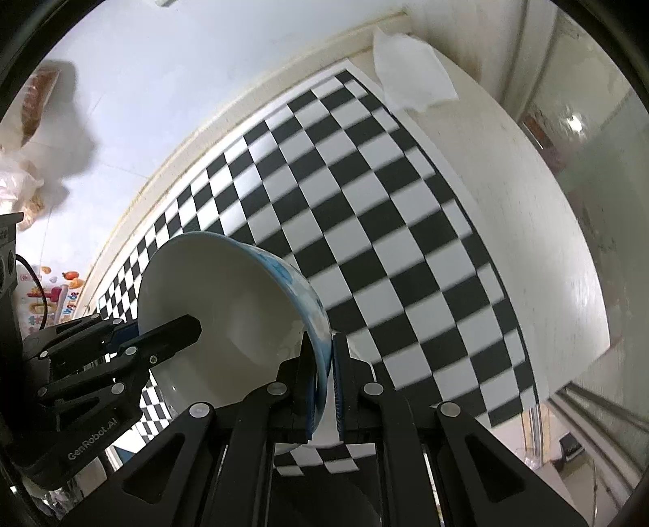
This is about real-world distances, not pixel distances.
line length pixel (269, 333) to pixel (392, 150) = 24.3 cm
distance from camera to pixel (501, 307) = 21.1 cm
which nearer pixel (458, 309) vs pixel (269, 333) = Pixel (269, 333)
distance camera to pixel (205, 221) = 36.6 cm
pixel (436, 411) distance from viewpoint = 6.5 cm
pixel (491, 360)-pixel (392, 150) closer to camera = Pixel (491, 360)
